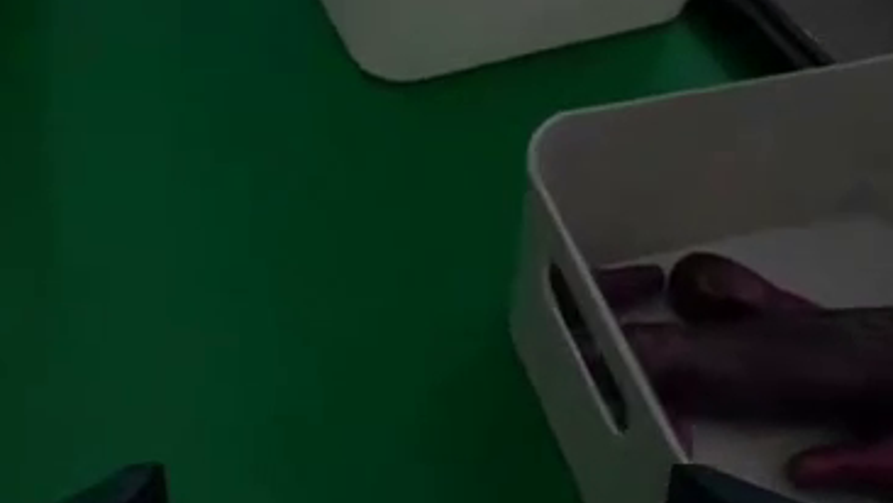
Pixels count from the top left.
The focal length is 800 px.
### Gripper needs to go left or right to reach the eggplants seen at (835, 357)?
For the eggplants seen at (835, 357), it's right.

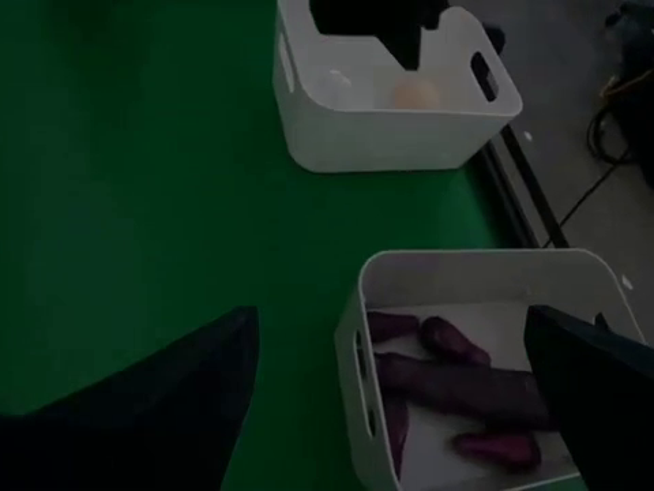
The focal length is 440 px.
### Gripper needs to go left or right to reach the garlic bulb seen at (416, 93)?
For the garlic bulb seen at (416, 93), it's right.

